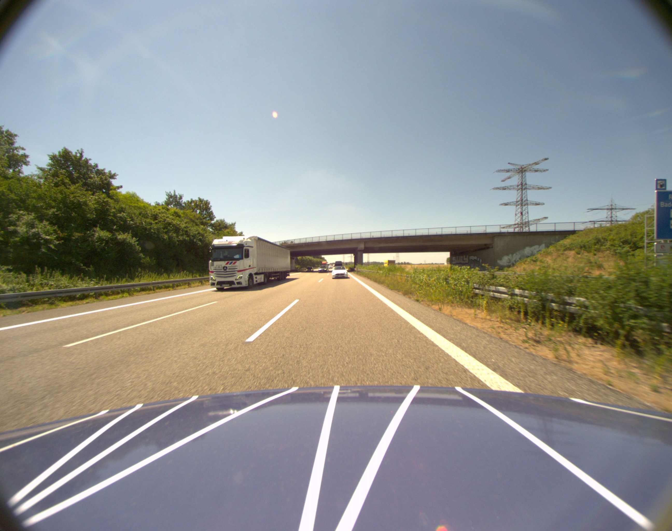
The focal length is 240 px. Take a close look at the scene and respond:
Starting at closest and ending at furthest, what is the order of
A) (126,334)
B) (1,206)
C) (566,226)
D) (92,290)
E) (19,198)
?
(126,334) < (92,290) < (1,206) < (19,198) < (566,226)

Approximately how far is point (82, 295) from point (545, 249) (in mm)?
49352

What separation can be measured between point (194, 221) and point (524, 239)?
51.8 metres

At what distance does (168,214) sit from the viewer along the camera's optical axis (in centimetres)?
2776

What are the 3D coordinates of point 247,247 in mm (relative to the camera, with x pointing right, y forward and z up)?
(-6449, 16913, 1436)

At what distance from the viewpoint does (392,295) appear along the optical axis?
1221cm

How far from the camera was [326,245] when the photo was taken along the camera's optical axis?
189 ft

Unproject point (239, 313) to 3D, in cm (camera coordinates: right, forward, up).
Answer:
(-356, 860, -164)

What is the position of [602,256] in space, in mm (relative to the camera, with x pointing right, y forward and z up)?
(33058, 29470, 1480)

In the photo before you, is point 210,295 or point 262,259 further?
point 262,259

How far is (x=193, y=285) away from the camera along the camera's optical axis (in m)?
23.1

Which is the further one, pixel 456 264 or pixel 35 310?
pixel 456 264

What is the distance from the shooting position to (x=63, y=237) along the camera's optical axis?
14.9 m

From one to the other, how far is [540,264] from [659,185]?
17055 millimetres

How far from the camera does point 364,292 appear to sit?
13.7 metres

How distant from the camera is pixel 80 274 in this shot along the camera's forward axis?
1556 centimetres

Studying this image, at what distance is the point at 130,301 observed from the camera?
12.8 meters

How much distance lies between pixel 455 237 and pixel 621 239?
19113mm

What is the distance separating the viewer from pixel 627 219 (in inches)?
1248

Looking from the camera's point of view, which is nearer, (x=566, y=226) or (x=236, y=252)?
(x=236, y=252)

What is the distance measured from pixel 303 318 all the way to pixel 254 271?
39.3ft

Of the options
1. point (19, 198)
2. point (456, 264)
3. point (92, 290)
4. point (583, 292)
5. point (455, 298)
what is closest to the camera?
point (583, 292)

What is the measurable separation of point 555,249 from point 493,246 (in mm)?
7893
